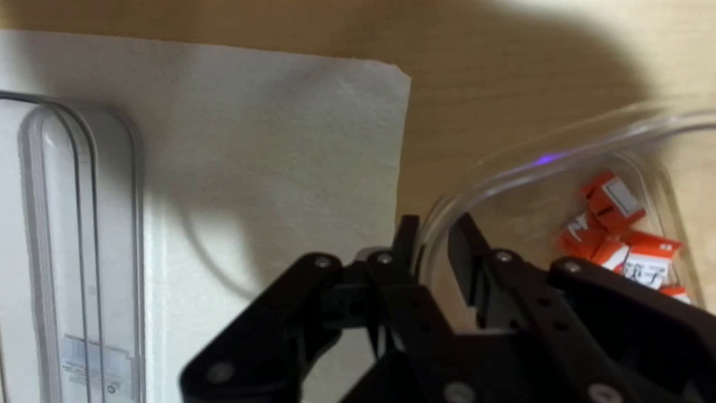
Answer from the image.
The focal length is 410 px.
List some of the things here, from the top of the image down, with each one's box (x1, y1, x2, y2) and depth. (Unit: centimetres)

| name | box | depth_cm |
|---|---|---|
| white paper sheet | [0, 30, 410, 403] | 23.4 |
| orange wrapped candy | [581, 171, 646, 235] | 19.7 |
| orange wrapped candy | [557, 213, 607, 260] | 20.4 |
| orange wrapped candy | [621, 231, 682, 289] | 19.4 |
| orange wrapped candy | [590, 238, 630, 273] | 19.6 |

